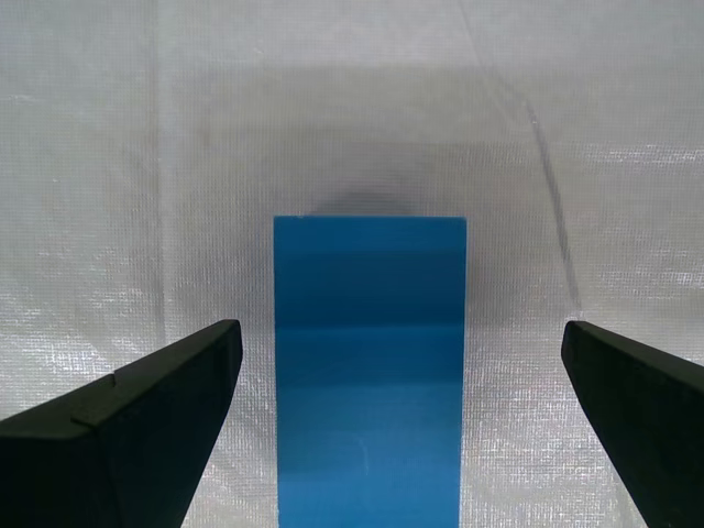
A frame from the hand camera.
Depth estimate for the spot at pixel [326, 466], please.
The camera is 9.3 centimeters from the spot at pixel [326, 466].

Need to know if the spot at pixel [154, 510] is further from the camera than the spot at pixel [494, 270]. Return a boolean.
false

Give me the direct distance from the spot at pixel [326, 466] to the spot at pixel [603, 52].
Around 13.3 centimeters.

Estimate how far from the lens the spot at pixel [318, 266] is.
Its depth is about 8.9 centimeters.

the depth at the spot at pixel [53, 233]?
Depth: 12.2 centimeters.

